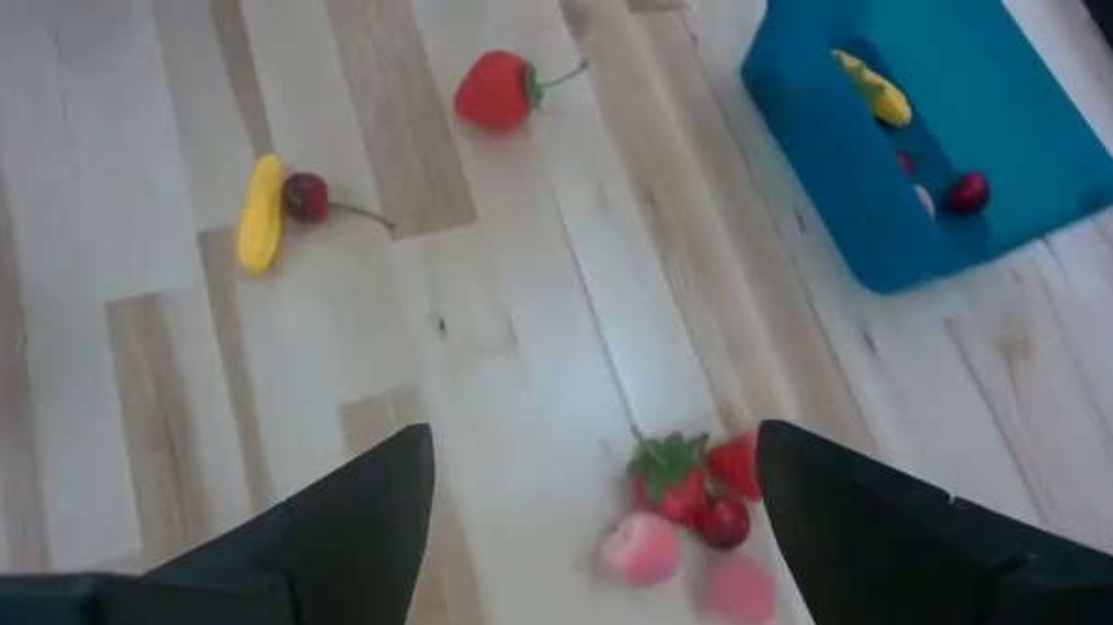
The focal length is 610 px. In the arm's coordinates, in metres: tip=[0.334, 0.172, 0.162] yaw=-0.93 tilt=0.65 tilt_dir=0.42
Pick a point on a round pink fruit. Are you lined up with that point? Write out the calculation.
Round pink fruit: pixel (638, 551)
Going straight down, the gripper lands at: (497, 484)
Offset right in the picture ≈ 0.057 m
Offset up in the picture ≈ -0.027 m
Picture right, in the arm's axes = (cos(yaw), sin(yaw)) = (cos(-0.93), sin(-0.93)) = (0.598, -0.802)
Picture up, in the arm's axes = (-sin(yaw), cos(yaw)) = (0.802, 0.598)
Move = offset right · picture right + offset up · picture up = 0.057 · (0.598, -0.802) + (-0.027) · (0.802, 0.598) = (0.012, -0.062) m
Goal = tip + move = (0.334, 0.172) + (0.012, -0.062) = (0.346, 0.110) m
Length of the move = √(0.012² + (-0.062)²) = 0.063 m
Lined up (within 0.02 m)? 0.063 ≥ 0.02, so no
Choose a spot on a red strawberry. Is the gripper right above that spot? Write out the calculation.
Red strawberry: pixel (502, 92)
Going straight down, the gripper lands at: (497, 484)
Offset right in the picture ≈ -0.005 m
Offset up in the picture ≈ 0.194 m
Picture right, in the arm's axes = (cos(yaw), sin(yaw)) = (cos(-0.93), sin(-0.93)) = (0.598, -0.802)
Picture up, in the arm's axes = (-sin(yaw), cos(yaw)) = (0.802, 0.598)
Move = offset right · picture right + offset up · picture up = -0.005 · (0.598, -0.802) + 0.194 · (0.802, 0.598) = (0.153, 0.120) m
Goal = tip + move = (0.334, 0.172) + (0.153, 0.120) = (0.487, 0.292) m
Length of the move = √(0.153² + 0.120²) = 0.194 m
Lined up (within 0.02 m)? 0.194 ≥ 0.02, so no
